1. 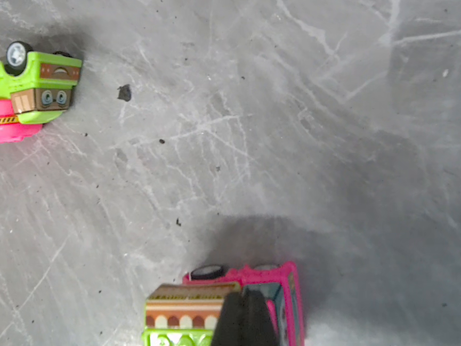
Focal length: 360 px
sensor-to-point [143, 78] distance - 16.2 centimeters.
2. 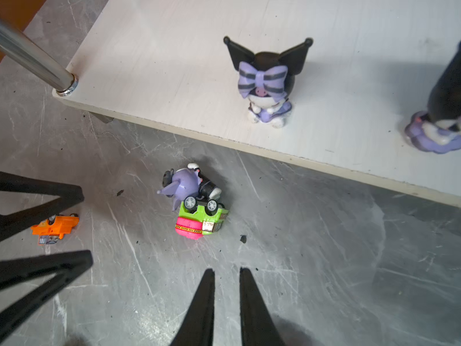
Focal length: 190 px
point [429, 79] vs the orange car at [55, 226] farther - The orange car at [55, 226].
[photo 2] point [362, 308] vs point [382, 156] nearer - Point [382, 156].
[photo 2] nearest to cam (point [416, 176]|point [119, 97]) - Point [416, 176].
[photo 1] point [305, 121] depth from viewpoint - 14.1 centimeters.
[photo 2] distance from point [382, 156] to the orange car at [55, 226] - 32.8 centimeters.
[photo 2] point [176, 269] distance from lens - 20.6 centimeters.
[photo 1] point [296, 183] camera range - 14.3 centimeters.
